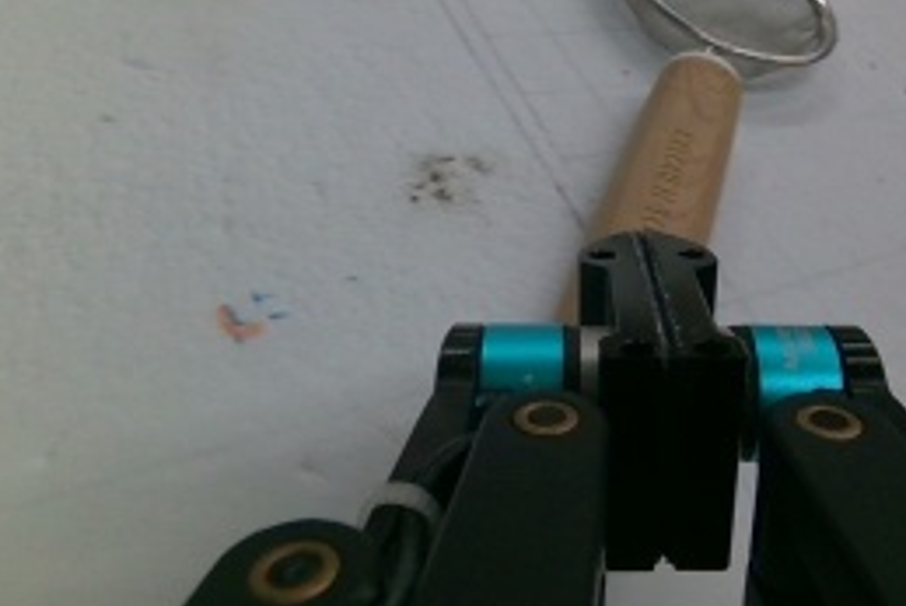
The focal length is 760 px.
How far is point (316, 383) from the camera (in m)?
0.127
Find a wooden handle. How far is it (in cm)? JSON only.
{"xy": [662, 197], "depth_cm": 15.9}
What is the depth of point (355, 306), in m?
0.139
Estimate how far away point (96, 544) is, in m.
0.103
